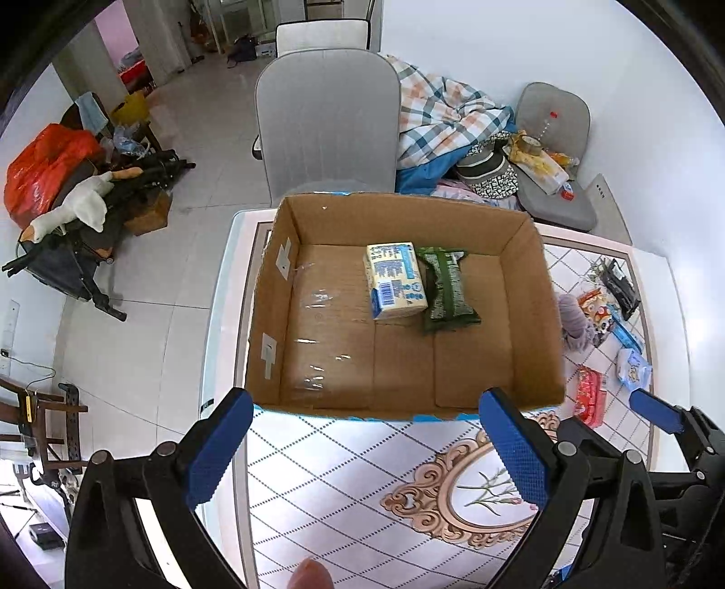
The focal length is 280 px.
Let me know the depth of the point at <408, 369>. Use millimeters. I'd estimate 335mm.
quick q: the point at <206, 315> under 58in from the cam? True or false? True.
